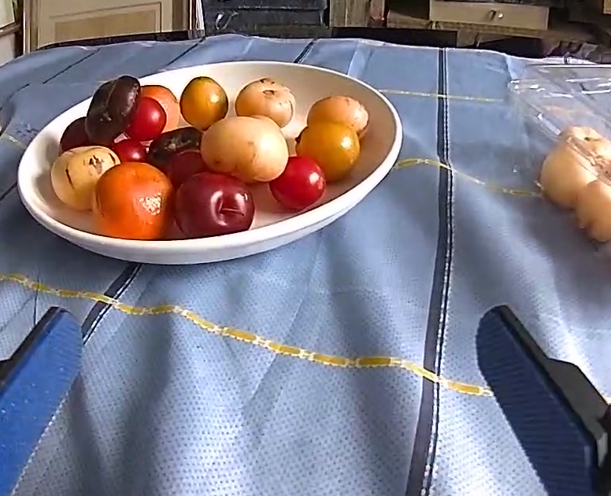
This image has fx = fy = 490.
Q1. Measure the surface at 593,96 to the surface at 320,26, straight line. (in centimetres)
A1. About 106.0 centimetres.

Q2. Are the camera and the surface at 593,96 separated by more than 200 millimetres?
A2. Yes.

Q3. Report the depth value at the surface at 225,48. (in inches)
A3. About 21.9 inches.

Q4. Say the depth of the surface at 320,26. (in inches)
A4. About 52.0 inches.

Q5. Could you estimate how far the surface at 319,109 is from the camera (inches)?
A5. About 12.0 inches.

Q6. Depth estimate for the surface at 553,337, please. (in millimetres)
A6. About 205 millimetres.

